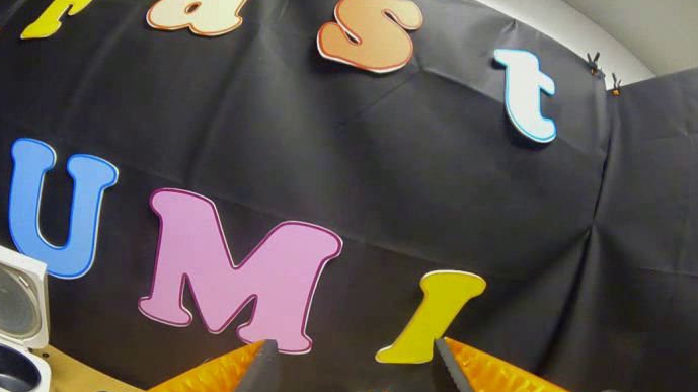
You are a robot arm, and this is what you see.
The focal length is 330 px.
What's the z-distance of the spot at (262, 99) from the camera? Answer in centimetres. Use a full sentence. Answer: From the lens, the spot at (262, 99) is about 56.3 centimetres away.
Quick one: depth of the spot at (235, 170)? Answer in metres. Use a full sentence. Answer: The spot at (235, 170) has a depth from the camera of 0.539 metres.
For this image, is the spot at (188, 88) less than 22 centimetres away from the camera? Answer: no
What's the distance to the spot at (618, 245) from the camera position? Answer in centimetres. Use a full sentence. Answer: The spot at (618, 245) lies at roughly 61.9 centimetres from the camera.
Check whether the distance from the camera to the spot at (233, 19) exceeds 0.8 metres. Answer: no
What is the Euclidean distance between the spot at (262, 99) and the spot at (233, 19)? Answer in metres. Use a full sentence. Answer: The spot at (262, 99) and the spot at (233, 19) are 0.250 metres apart.
